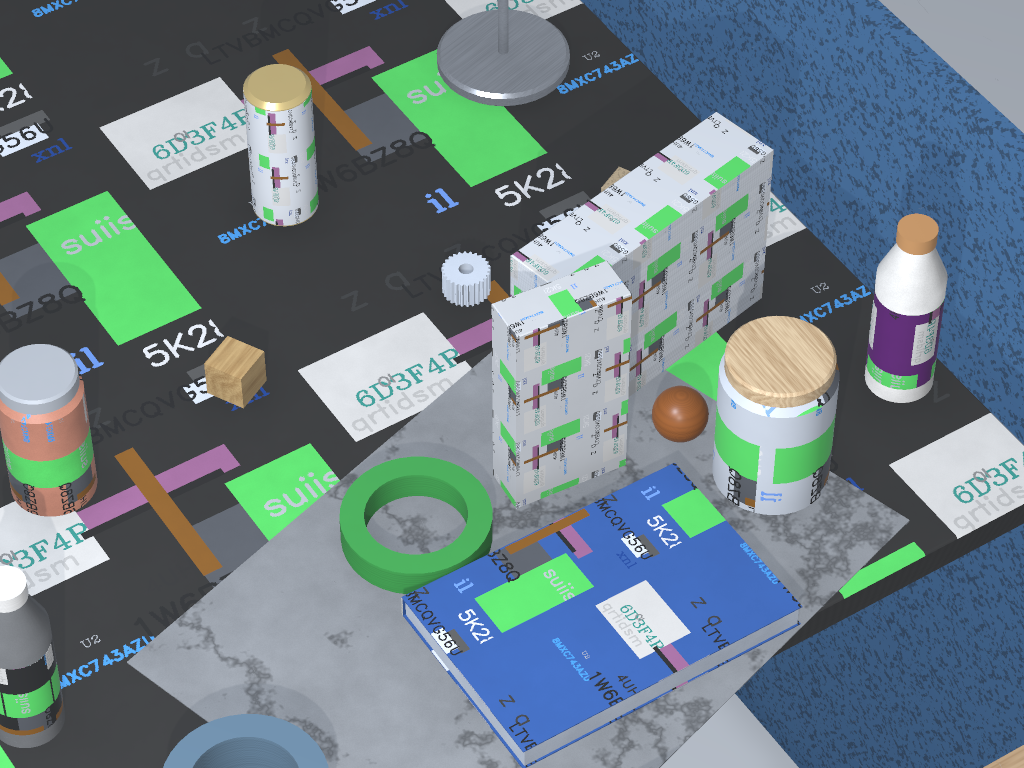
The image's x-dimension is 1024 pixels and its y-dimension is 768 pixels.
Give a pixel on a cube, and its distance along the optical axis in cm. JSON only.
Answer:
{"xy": [235, 372], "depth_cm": 248.9}

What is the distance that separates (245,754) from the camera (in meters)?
2.26

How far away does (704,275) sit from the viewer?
8.186 ft

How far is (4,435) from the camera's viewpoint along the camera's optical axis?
238.3 centimetres

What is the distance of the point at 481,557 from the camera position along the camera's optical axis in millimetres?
2397

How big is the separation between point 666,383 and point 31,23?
2.203 feet

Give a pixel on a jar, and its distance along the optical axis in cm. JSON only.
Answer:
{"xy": [775, 415], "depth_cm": 234.8}

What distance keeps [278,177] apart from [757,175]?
38.9 centimetres

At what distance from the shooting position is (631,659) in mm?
2319

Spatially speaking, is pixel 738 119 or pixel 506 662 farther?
pixel 738 119

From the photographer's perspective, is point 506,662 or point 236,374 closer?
point 506,662

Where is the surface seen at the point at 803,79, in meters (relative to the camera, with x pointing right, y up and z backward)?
(0.245, 0.256, -2.771)

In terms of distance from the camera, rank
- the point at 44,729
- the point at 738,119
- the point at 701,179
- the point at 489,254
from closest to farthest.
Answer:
the point at 44,729
the point at 701,179
the point at 489,254
the point at 738,119

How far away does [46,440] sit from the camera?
2367mm

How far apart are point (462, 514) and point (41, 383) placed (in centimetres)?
32.5

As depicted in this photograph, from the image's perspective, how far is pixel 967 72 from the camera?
408.2 cm

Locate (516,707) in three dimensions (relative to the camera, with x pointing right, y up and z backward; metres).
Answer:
(0.003, -0.225, -2.291)

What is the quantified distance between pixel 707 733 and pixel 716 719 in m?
0.02

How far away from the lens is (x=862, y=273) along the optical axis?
2.82 m
